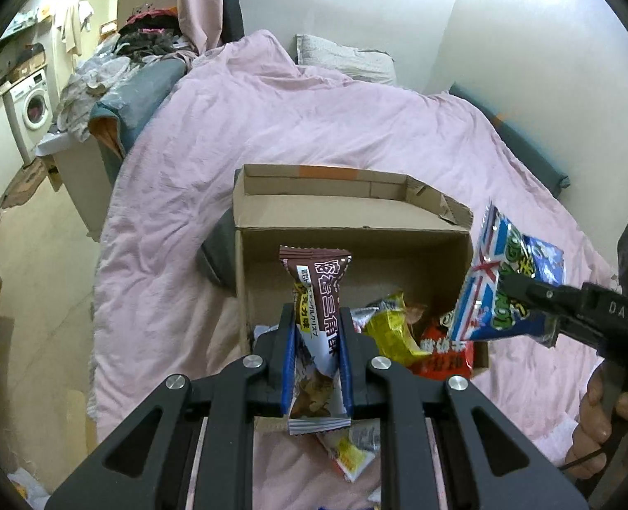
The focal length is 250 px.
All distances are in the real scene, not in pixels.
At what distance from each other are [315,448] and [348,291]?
0.206m

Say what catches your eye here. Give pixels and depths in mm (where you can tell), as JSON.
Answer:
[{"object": "pillow", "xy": [343, 63], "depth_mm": 1111}, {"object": "open cardboard box", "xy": [347, 237], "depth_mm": 262}, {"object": "yellow packet", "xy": [390, 331], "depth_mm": 266}, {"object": "brown snack bar packet", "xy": [316, 311], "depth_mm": 100}, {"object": "washing machine", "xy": [35, 105]}, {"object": "pink duvet", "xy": [272, 121], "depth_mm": 615}]

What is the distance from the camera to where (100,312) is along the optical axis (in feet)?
0.820

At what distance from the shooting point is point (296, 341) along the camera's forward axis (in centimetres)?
10.1

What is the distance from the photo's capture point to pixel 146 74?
1.176ft

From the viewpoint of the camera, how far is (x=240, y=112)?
0.565m

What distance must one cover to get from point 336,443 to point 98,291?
1.174 ft

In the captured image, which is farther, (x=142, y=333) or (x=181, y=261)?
(x=181, y=261)

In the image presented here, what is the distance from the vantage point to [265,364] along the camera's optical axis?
0.249ft

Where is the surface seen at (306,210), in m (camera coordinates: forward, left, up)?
(0.293, 0.008, 0.052)

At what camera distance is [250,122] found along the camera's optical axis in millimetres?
561

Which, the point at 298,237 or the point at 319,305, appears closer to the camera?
the point at 319,305

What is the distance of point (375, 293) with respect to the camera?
1.108 ft

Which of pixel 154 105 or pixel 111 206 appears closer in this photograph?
pixel 111 206

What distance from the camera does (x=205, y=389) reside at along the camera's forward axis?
0.216ft

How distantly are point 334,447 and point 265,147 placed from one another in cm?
54.4

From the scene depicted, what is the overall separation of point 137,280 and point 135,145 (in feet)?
0.736

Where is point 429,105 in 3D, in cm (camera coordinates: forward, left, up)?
(93.5, -53.1, 68.7)
